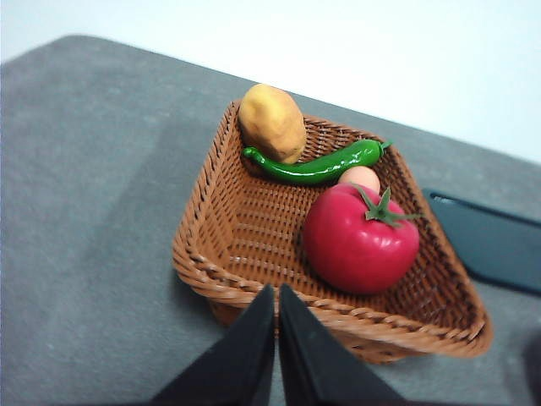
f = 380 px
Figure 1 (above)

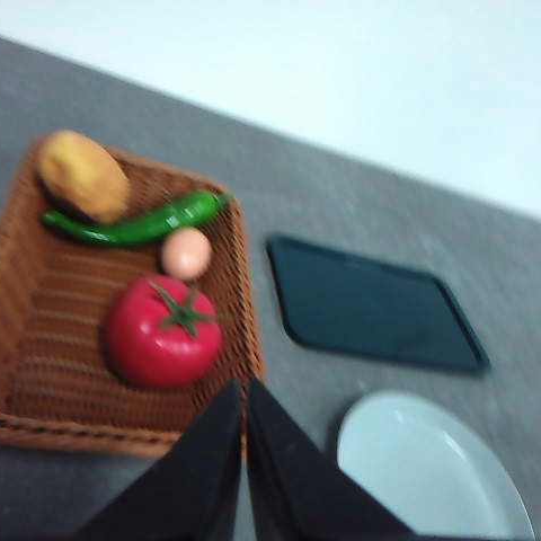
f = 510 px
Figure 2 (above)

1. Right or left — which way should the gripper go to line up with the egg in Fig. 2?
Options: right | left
left
